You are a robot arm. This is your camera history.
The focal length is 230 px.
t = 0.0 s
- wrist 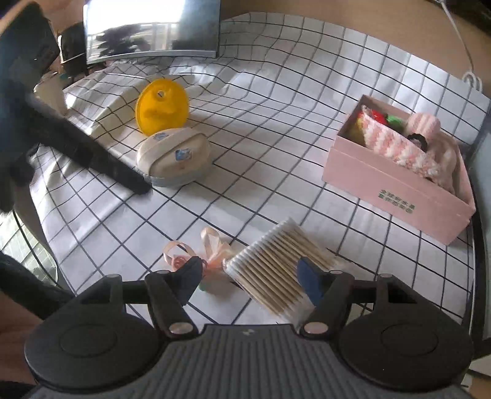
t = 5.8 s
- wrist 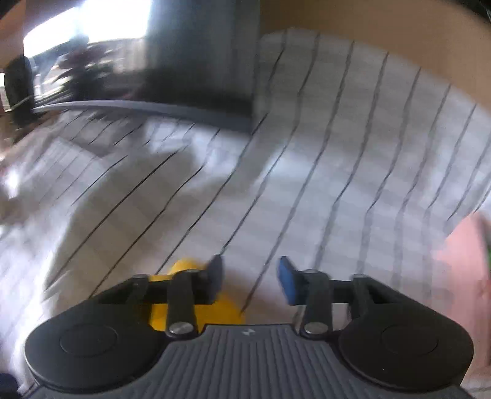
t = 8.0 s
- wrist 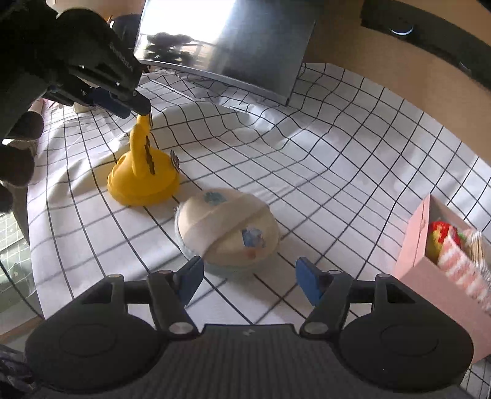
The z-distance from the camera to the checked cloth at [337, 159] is 40.1 cm.
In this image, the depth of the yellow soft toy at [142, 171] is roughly 24.2 cm.
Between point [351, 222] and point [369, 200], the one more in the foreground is point [351, 222].
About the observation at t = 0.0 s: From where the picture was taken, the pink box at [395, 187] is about 21.5 cm away.
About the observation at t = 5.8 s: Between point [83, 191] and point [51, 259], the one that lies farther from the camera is point [83, 191].
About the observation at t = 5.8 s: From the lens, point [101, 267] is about 21.7 cm away.
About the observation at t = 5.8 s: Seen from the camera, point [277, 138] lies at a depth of 28.9 cm.
